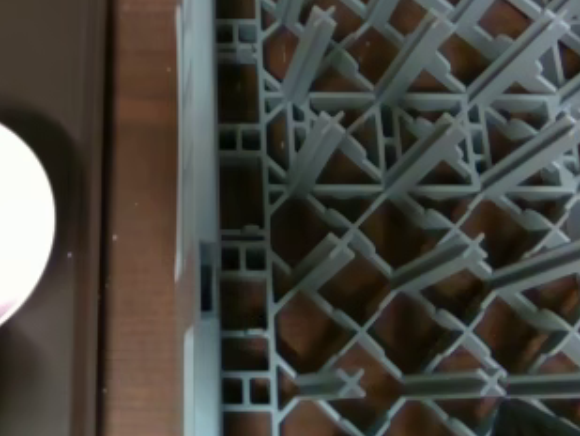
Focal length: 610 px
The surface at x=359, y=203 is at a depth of 34.2 cm.
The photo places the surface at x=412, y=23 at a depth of 38.5 cm.
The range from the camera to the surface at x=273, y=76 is 35.5 cm.
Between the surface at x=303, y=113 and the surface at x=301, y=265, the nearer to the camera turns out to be the surface at x=301, y=265.
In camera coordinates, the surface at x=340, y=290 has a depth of 32.6 cm.
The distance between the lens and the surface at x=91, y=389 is 29.1 cm.
